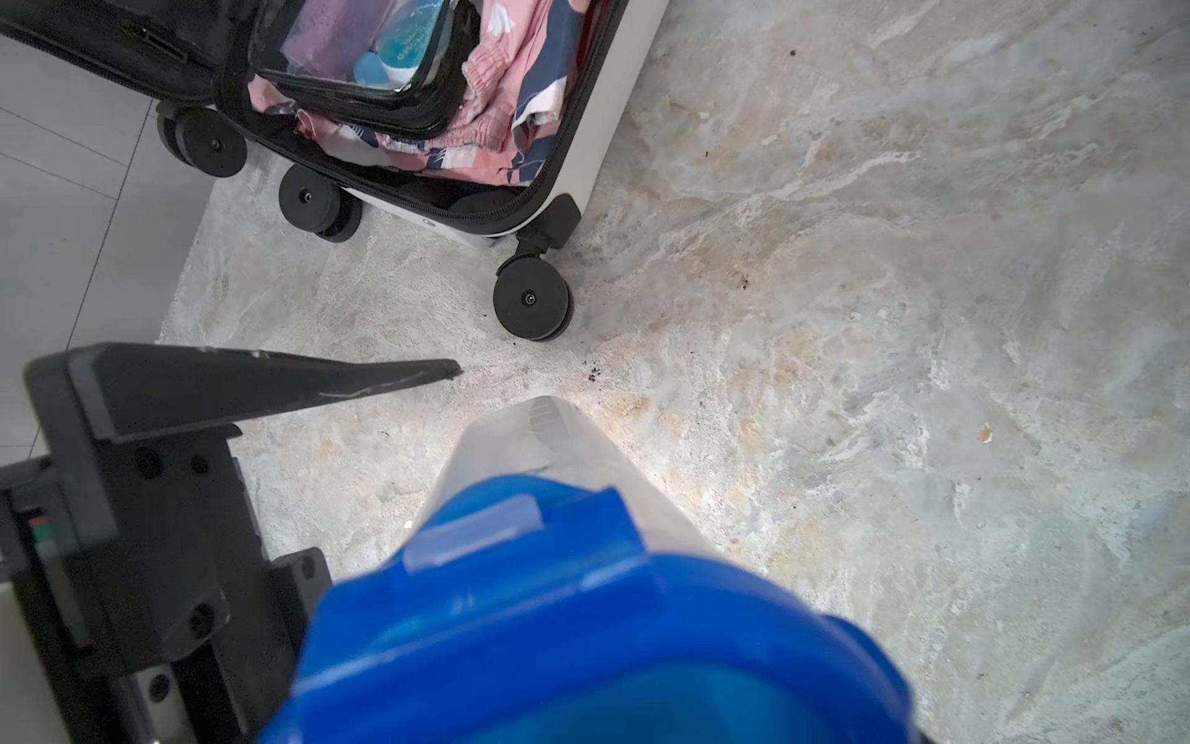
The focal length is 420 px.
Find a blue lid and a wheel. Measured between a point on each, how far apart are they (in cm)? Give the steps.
Blue lid: pixel (589, 613), depth ≈ 6.0 cm
Wheel: pixel (530, 296), depth ≈ 32.3 cm
Difference in the image plane ≈ 10.9 cm
Depth difference = 32.3 - 6.0 = 26.3 cm
Distance = √(difference in the image plane² + depth difference²) = √(10.9² + 26.3²) = 28.5 cm
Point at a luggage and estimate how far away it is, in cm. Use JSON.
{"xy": [171, 48], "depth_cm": 35.6}
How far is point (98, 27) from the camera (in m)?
0.327
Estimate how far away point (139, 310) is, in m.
0.540
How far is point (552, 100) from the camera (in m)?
0.239
